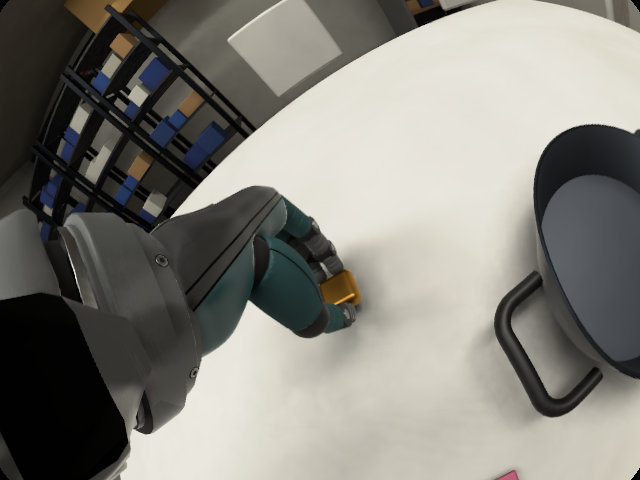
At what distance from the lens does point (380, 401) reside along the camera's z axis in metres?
0.138

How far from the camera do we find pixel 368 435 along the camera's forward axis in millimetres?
127

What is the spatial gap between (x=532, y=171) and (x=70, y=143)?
3064 millimetres

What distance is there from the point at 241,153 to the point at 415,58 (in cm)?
47.8

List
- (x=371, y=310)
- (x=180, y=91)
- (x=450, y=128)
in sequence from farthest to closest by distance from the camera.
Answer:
1. (x=180, y=91)
2. (x=450, y=128)
3. (x=371, y=310)

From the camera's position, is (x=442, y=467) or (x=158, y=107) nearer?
(x=442, y=467)

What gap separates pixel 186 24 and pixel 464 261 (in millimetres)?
3935

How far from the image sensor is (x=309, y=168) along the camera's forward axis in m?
0.337

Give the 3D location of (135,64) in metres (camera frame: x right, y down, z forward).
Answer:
(-1.711, -1.628, 1.277)

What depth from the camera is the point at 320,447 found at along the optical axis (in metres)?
0.137

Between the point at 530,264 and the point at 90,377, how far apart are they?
0.209m

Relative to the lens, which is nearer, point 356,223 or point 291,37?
point 356,223

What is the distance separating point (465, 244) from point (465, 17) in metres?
0.750

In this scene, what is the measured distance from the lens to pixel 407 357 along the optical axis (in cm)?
14.5

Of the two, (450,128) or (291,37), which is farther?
(291,37)

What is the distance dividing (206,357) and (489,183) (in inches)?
14.75

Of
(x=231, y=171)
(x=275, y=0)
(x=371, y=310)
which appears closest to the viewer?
(x=371, y=310)

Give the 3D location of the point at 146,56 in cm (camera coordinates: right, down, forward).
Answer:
(-167.1, -176.8, 134.4)

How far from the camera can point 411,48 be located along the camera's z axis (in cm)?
39.6

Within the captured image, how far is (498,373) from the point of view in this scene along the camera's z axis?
103mm

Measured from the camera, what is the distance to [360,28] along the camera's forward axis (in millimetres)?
2547

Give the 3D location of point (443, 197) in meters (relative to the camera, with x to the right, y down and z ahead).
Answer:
(0.111, -0.038, 0.191)

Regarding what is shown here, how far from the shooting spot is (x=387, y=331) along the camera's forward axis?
16.4cm
